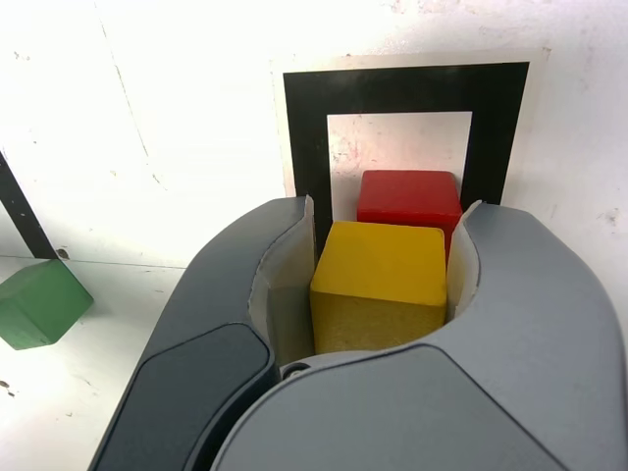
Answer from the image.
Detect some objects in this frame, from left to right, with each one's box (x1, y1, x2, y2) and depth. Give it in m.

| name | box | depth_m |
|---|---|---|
| green cube | [0, 260, 93, 349] | 0.237 |
| red cube | [357, 171, 462, 258] | 0.154 |

